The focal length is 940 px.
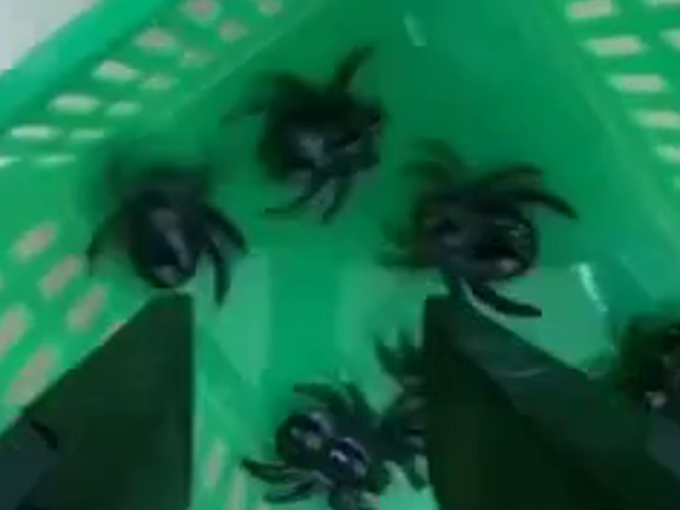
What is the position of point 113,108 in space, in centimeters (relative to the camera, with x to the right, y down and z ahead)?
(-3.4, -2.2, 13.8)

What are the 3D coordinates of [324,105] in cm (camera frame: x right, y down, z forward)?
(-0.3, -2.5, 15.8)

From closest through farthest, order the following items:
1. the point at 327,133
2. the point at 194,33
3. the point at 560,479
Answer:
the point at 560,479, the point at 194,33, the point at 327,133

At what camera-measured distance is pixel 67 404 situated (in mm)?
75

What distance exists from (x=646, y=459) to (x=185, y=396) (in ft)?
0.130

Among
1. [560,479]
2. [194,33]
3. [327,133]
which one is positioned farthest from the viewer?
[327,133]

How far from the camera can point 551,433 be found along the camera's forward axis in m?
0.077

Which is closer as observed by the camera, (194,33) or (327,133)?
(194,33)

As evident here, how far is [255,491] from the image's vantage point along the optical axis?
0.172 m

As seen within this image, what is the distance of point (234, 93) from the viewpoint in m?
0.158

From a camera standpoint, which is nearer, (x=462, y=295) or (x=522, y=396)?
(x=522, y=396)

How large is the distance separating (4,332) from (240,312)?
1.89 inches

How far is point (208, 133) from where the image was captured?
16.0cm

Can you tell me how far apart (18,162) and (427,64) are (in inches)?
2.75

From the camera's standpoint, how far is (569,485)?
0.075m

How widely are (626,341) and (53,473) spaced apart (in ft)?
0.428

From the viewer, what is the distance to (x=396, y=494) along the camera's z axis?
0.589 feet

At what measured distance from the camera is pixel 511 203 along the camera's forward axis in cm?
16.6

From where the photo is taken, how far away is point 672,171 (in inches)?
6.31

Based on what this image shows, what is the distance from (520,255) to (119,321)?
0.231ft

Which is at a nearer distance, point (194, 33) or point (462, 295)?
point (194, 33)

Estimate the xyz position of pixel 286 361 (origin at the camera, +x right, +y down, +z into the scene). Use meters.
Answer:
(-0.010, 0.019, 0.171)
